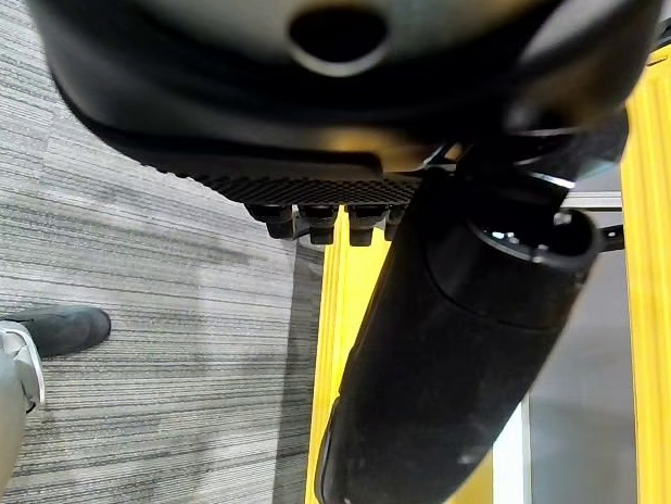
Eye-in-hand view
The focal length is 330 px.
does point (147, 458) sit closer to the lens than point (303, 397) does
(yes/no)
yes

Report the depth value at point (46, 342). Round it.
51 centimetres

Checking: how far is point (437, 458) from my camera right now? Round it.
8 centimetres

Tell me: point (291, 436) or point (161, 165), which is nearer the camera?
point (161, 165)

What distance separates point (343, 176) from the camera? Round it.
7 centimetres

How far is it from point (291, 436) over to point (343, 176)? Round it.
78 centimetres

